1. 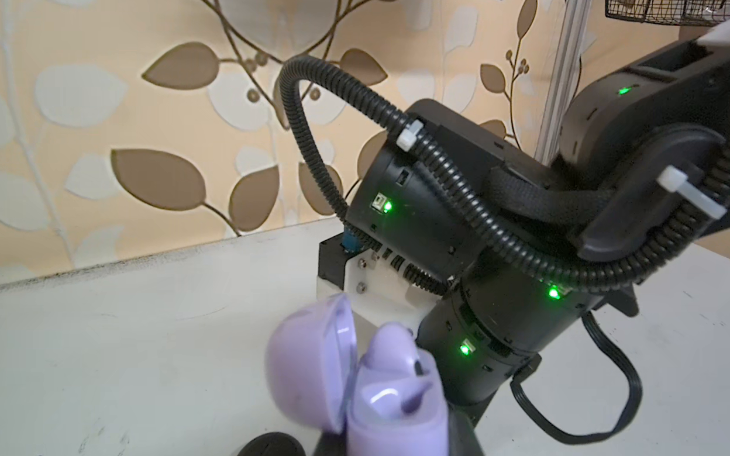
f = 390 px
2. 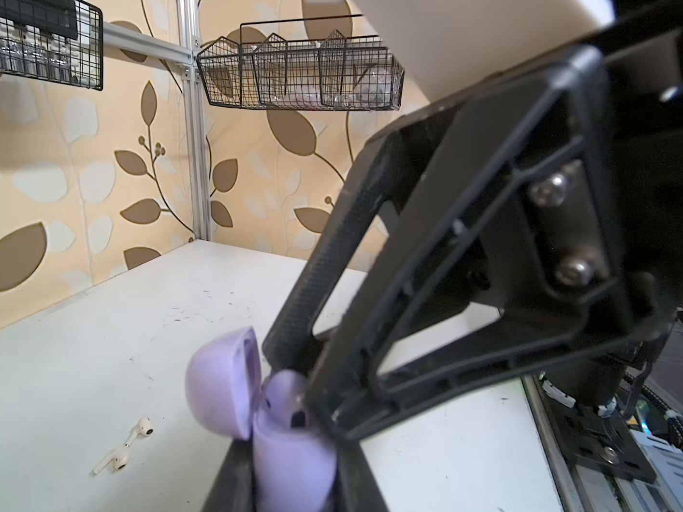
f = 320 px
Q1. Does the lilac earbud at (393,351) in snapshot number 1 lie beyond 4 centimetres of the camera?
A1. yes

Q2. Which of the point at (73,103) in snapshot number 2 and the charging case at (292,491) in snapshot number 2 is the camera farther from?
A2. the point at (73,103) in snapshot number 2

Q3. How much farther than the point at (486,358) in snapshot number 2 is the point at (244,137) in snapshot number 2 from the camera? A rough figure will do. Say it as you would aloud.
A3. seventy centimetres

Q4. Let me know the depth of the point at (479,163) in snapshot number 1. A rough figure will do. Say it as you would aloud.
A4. sixteen centimetres

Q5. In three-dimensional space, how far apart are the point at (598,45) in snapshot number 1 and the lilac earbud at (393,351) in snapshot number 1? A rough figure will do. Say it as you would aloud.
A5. eighty-nine centimetres

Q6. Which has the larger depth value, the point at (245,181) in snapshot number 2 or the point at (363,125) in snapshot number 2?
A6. the point at (245,181) in snapshot number 2

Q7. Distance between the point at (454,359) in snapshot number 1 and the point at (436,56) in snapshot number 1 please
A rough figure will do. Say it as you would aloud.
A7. fifty-six centimetres

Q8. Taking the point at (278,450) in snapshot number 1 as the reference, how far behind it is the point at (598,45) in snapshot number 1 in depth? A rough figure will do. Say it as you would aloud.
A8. forty-six centimetres

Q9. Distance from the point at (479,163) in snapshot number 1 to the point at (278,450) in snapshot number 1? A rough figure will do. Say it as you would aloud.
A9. twenty-three centimetres

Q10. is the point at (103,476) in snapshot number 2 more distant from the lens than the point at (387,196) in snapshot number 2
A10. yes

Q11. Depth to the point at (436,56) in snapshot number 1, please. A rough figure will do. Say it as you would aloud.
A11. sixty-five centimetres

